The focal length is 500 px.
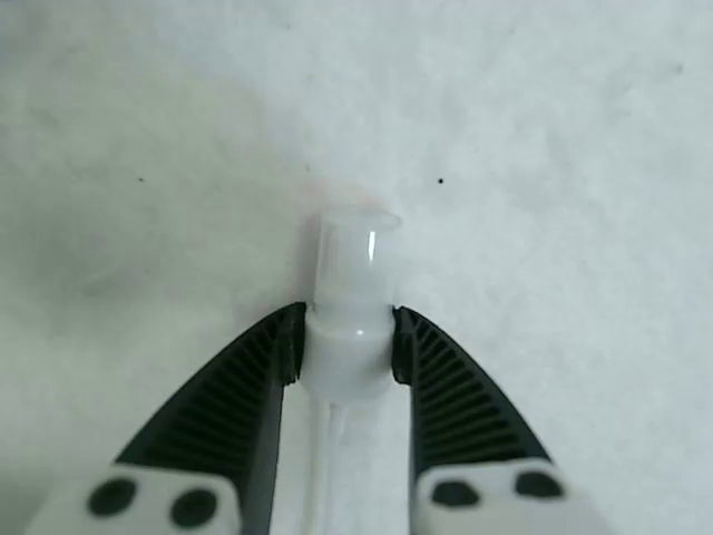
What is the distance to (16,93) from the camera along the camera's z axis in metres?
0.127

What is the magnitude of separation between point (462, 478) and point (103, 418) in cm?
13.3

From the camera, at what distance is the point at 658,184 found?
141mm

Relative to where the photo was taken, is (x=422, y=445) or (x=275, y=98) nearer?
(x=422, y=445)

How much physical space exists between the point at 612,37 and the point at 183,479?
0.439ft

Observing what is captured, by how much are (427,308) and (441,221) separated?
2.8 cm

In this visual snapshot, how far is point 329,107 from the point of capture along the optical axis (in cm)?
13.3

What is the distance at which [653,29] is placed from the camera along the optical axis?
0.123m

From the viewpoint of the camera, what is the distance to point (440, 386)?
0.346ft

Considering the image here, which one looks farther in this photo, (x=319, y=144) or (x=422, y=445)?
(x=319, y=144)

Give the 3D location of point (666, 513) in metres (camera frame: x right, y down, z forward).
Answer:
(0.110, 0.090, 0.183)

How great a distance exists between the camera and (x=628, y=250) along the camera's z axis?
0.148 meters

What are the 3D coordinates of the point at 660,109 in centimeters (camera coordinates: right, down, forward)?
(7.6, -4.1, 13.0)

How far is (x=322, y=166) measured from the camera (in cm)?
13.9

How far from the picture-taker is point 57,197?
13.9cm

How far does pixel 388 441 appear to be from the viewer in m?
0.161

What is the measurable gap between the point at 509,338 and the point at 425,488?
0.088 m

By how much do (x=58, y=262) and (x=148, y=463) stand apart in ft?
0.283

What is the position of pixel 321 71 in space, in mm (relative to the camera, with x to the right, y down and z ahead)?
(-12, -50, 129)

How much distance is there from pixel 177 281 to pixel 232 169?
0.038 metres
